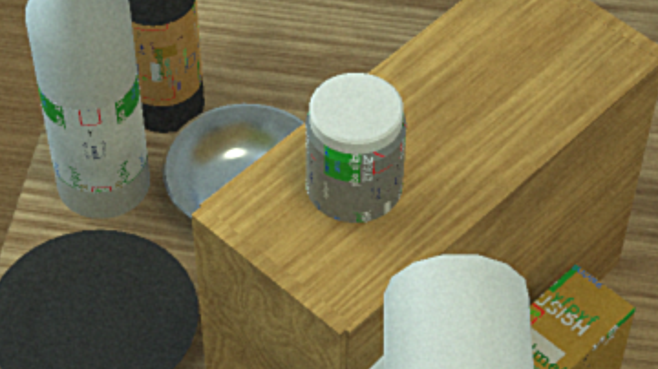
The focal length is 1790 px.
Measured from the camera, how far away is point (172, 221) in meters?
1.666

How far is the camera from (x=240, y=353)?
4.632 ft

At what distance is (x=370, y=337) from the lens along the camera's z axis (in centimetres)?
129.1

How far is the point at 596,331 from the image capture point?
4.827ft

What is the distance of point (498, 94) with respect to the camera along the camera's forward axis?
1.396 m

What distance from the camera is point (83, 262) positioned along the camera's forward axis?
162.6 centimetres

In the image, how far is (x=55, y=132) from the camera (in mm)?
1587

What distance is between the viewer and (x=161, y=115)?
5.621ft

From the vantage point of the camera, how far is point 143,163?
1652mm

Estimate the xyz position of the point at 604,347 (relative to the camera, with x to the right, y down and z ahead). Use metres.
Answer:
(0.229, 0.136, 1.486)
